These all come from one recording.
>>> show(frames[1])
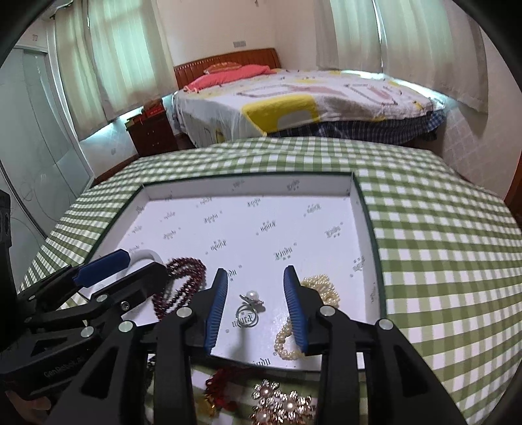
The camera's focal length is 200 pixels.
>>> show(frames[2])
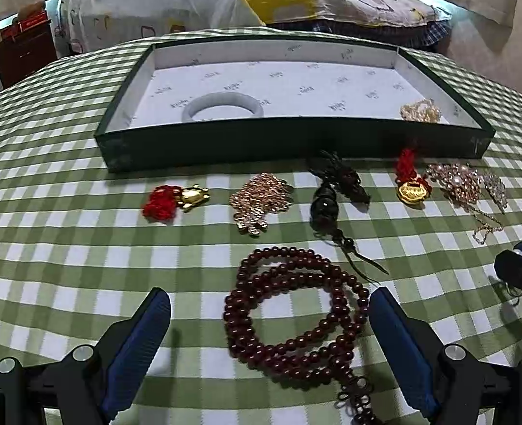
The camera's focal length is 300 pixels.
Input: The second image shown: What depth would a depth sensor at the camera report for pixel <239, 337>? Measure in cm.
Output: 12.1 cm.
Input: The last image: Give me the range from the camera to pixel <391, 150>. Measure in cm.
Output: 21.3 cm.
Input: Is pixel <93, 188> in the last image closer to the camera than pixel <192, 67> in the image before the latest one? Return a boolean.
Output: True
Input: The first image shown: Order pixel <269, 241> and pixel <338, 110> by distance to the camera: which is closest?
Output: Pixel <269, 241>.
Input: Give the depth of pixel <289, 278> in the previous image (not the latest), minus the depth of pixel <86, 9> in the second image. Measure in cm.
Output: -94.6 cm.
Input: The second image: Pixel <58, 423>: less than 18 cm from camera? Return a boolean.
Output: True
